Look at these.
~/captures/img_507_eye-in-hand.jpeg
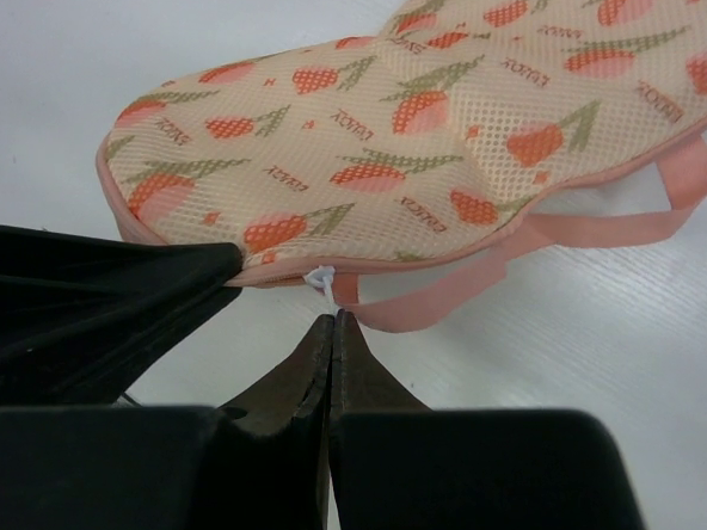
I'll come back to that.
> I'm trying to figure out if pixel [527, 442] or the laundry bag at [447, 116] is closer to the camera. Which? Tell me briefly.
Pixel [527, 442], it seems.
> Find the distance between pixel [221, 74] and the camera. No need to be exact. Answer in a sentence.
I'd estimate 227 millimeters.
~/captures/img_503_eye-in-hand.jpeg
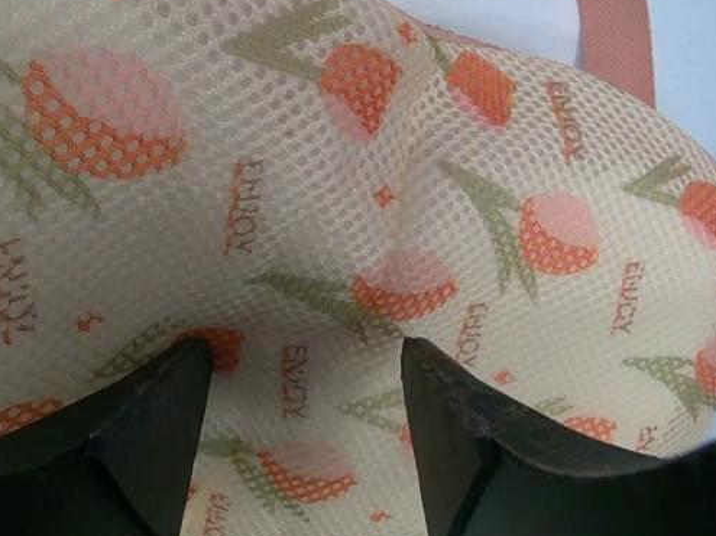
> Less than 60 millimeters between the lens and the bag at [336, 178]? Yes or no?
No
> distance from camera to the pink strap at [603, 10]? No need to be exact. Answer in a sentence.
That's 186 millimeters.
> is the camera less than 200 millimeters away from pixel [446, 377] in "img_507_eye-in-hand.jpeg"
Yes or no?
No
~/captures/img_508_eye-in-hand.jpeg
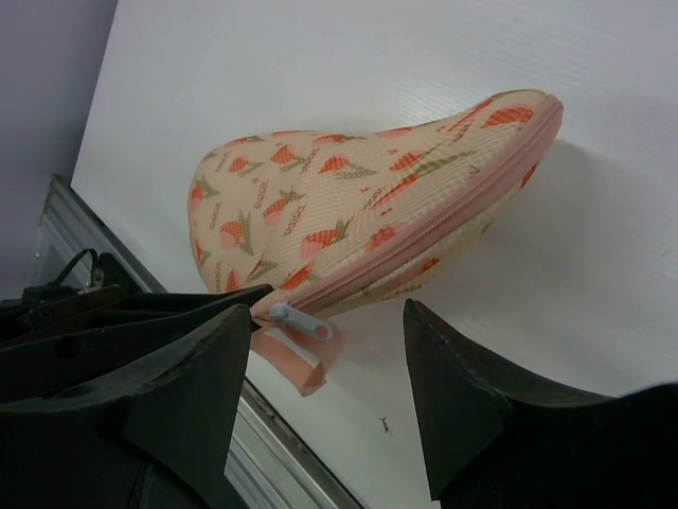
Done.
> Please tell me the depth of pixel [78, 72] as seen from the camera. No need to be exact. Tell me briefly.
About 580 millimeters from the camera.
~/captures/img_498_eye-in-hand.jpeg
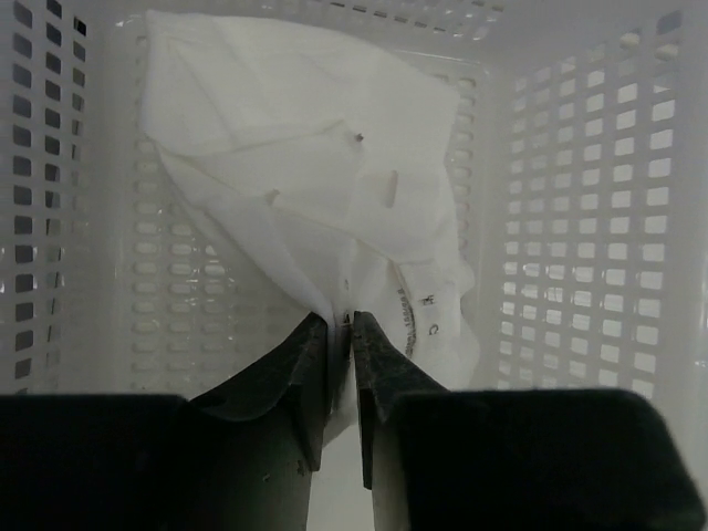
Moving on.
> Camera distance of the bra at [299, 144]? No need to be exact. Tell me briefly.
Looks like 179 millimeters.
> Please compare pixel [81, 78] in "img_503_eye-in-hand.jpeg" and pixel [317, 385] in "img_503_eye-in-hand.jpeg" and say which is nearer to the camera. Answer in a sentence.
Pixel [81, 78] in "img_503_eye-in-hand.jpeg" is closest.
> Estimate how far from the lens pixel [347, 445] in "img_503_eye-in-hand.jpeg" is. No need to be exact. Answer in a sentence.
It's roughly 160 millimeters from the lens.
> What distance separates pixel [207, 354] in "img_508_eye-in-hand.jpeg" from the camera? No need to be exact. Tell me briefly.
Around 99 millimeters.
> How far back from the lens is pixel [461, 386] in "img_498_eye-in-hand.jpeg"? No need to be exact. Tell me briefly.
About 81 millimeters.
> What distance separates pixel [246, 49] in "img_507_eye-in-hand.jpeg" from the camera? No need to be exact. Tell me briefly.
Somewhere near 326 millimeters.
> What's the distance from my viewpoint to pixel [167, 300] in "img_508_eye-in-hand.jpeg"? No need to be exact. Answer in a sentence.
It's about 203 millimeters away.
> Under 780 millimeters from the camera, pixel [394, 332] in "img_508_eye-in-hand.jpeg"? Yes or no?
Yes
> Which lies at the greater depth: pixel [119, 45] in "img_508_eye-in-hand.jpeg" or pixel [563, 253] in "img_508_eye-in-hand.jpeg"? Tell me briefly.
Pixel [119, 45] in "img_508_eye-in-hand.jpeg", I'd say.
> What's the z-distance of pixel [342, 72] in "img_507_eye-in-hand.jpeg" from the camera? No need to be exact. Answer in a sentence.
Pixel [342, 72] in "img_507_eye-in-hand.jpeg" sits about 229 millimeters away.
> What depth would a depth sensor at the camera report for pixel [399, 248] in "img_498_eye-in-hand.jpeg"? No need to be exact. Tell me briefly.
Approximately 175 millimeters.
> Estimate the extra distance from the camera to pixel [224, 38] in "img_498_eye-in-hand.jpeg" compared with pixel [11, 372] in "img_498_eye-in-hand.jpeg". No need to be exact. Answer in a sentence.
Pixel [224, 38] in "img_498_eye-in-hand.jpeg" sits 28 millimeters further back.
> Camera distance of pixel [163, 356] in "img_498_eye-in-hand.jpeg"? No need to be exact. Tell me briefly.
207 millimeters or so.
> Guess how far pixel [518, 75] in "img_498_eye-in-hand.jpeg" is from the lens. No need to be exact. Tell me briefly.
212 millimeters.
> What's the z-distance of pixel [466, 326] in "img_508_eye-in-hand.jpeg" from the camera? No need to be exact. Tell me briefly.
Somewhere near 294 millimeters.
